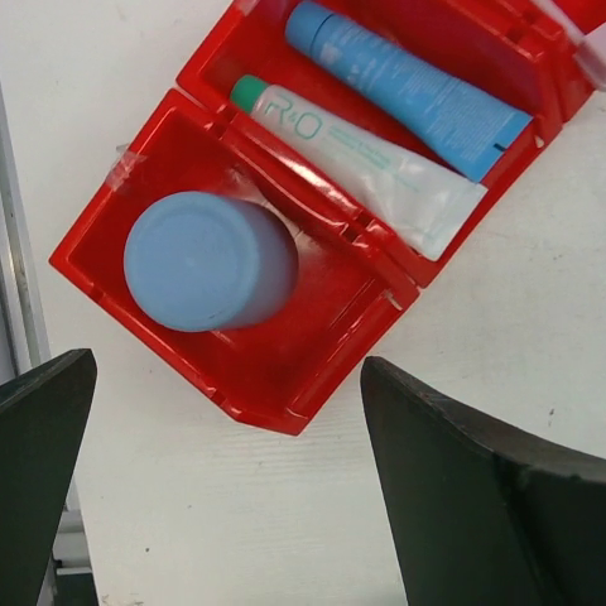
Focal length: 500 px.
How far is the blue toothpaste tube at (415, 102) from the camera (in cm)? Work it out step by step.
Physical size ≈ 14.6 cm
Opposite edges: (285, 33), (505, 150)
Size in the image = sqrt((505 - 285)^2 + (150 - 33)^2) = 249 px
Depth = focal length * physical size / size in the image = 500 * 14.6 / 249 = 29.3 cm
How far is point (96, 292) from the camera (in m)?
0.273
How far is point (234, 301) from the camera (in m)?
0.210
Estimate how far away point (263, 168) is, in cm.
25.6
